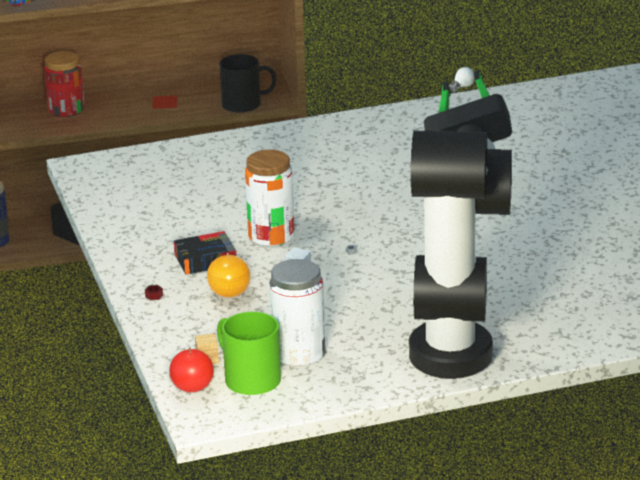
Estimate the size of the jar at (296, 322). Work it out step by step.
Physical size ≈ 16.1 cm
Endpoints: (295, 259), (298, 365)
Size in the image = √((298 − 295)² + (365 − 259)²) = 106 px
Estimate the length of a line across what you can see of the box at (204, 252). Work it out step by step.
Physical size ≈ 9.6 cm
Endpoints: (176, 258), (234, 247)
Size in the image = √((234 − 176)² + (258 − 247)²) = 59 px
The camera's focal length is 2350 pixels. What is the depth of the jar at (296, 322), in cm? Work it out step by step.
Depth = focal length × physical size / size in the image = 2350 × 16.1 / 106 = 356.9 cm
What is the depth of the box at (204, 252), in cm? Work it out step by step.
Depth = focal length × physical size / size in the image = 2350 × 9.6 / 59 = 382.4 cm
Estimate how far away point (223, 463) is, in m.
4.51
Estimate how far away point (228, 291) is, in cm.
371.6
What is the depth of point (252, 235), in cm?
388.5
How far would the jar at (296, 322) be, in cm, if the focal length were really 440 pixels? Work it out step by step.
Depth = focal length × physical size / size in the image = 440 × 16.1 / 106 = 66.8 cm
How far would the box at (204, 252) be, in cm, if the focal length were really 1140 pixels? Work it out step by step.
Depth = focal length × physical size / size in the image = 1140 × 9.6 / 59 = 185.5 cm
